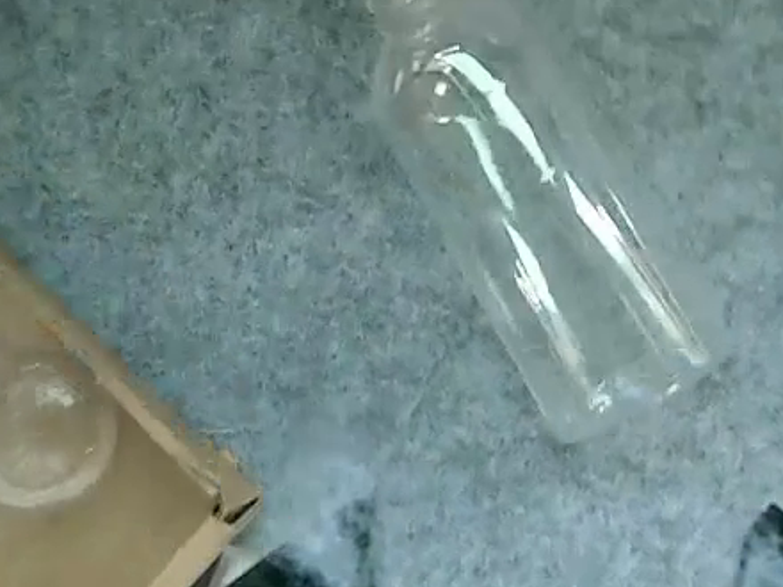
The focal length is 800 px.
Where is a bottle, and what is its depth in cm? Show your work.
Pixel: (486, 121)
Opposite edges: (444, 229), (599, 141)
Size in pixels = √((599 - 444)² + (229 - 141)²) = 178 px
Physical size ≈ 4.4 cm
Depth = focal length × physical size / size in pixels = 800 × 4.4 / 178 = 19.8 cm
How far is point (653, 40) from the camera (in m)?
0.20
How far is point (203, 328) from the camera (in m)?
0.20
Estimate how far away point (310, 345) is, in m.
0.20
